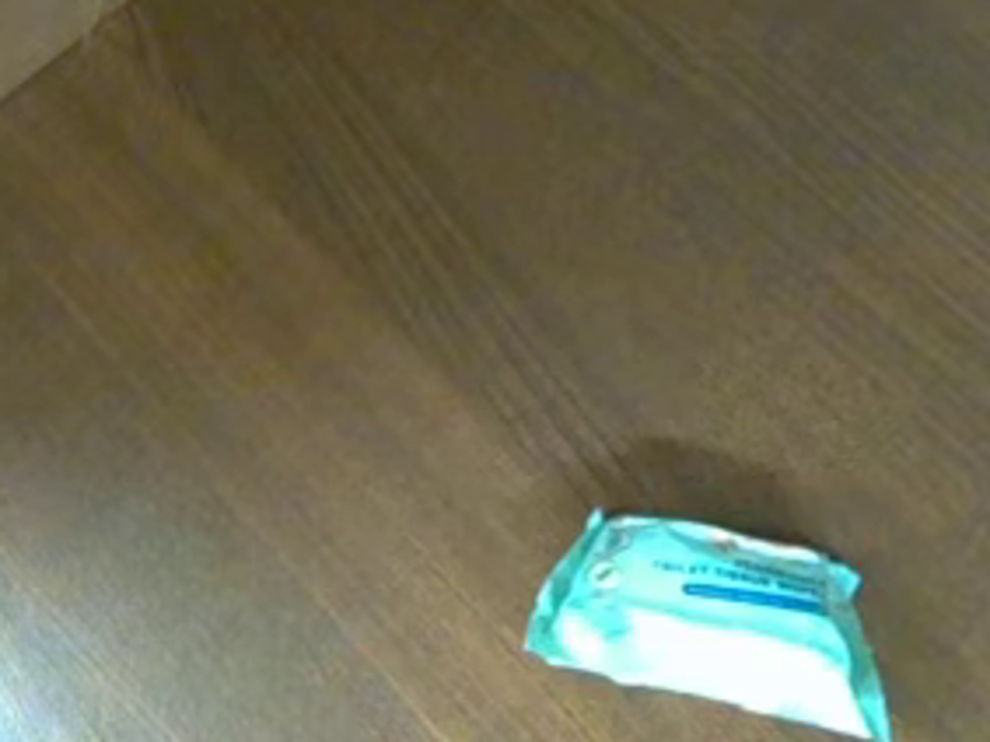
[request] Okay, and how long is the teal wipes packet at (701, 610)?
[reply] About 112 mm.
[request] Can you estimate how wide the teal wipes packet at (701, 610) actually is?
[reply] Roughly 59 mm.
